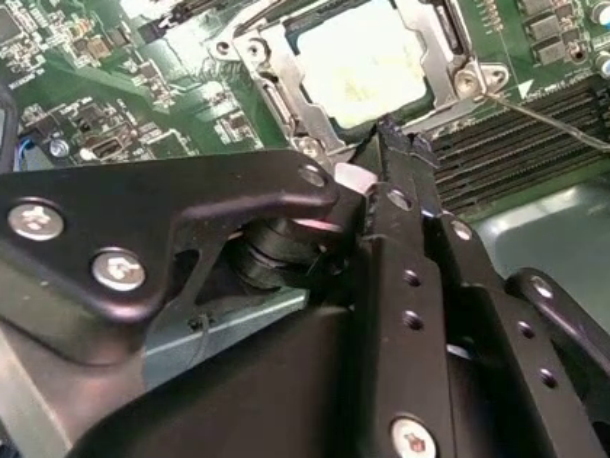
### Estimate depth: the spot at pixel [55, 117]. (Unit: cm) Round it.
The spot at pixel [55, 117] sits about 25 centimetres away.

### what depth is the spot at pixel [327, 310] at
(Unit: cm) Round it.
That's 9 centimetres.

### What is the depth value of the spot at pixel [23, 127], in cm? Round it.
Roughly 25 centimetres from the viewpoint.

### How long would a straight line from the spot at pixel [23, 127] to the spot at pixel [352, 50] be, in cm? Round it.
Around 14 centimetres.

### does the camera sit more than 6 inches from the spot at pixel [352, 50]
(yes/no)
yes

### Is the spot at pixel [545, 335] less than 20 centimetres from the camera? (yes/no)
yes

